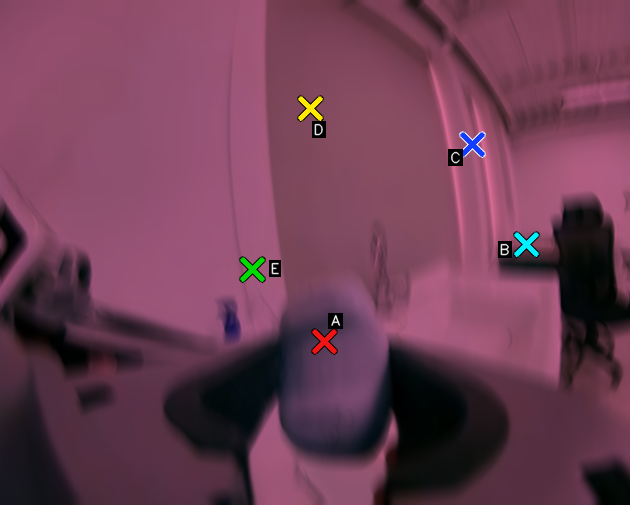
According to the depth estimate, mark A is 8.2 cm from the camera.
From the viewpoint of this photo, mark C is 124.5 cm away.
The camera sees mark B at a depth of 198.2 cm.
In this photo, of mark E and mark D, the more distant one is mark D.
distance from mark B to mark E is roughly 342.3 cm
